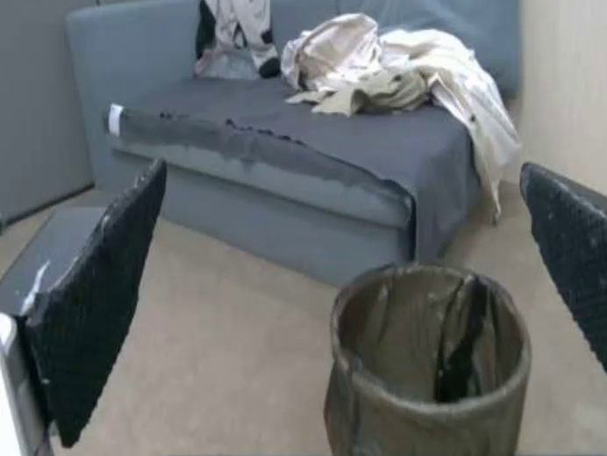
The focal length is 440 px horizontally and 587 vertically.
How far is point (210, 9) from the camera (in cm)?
195.7
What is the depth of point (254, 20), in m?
1.82
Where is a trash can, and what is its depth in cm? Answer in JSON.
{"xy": [431, 338], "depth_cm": 69.0}
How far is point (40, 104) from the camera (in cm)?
171.5
